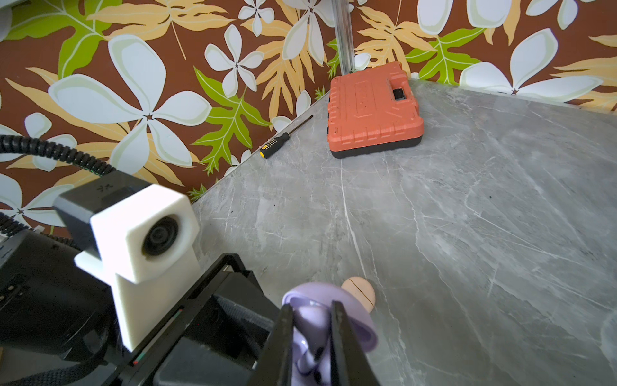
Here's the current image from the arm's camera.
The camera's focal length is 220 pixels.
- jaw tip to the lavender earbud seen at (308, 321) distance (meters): 0.006
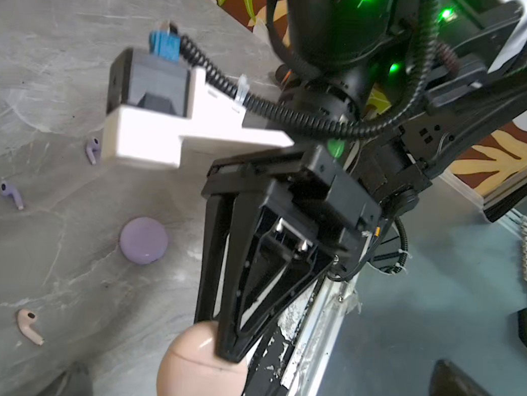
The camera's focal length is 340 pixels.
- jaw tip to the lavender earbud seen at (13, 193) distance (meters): 0.364
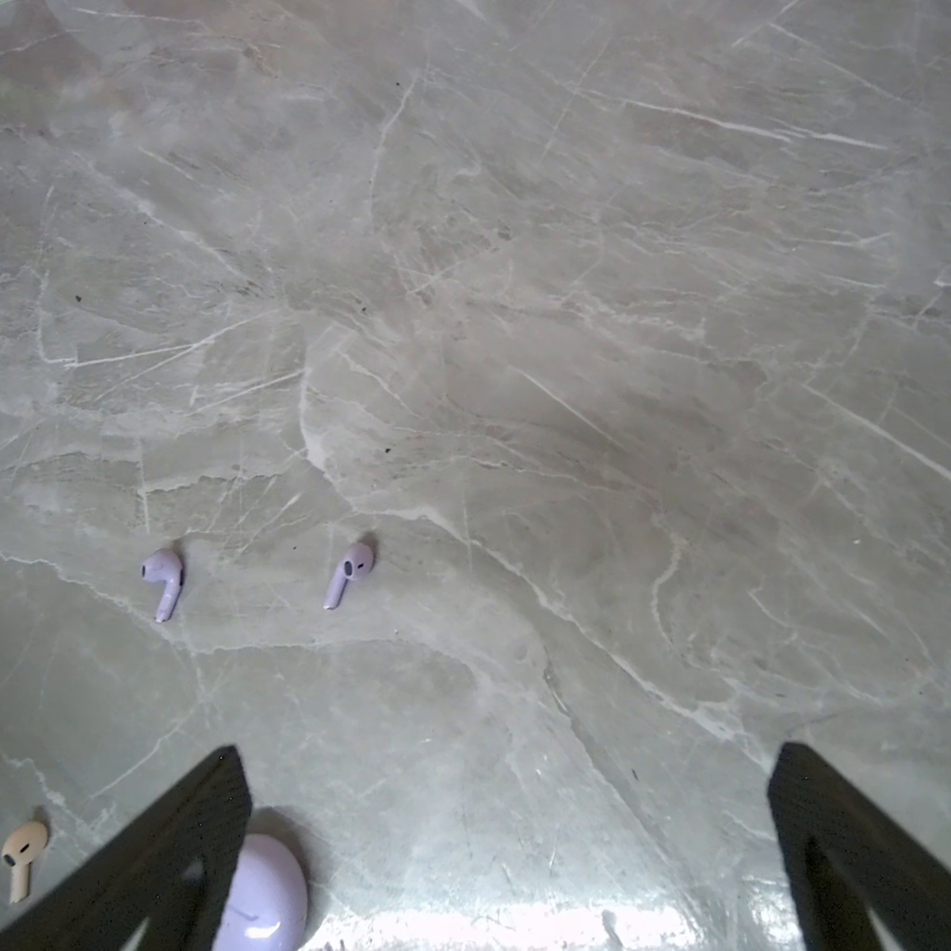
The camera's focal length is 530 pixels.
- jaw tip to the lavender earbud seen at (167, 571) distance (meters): 0.231
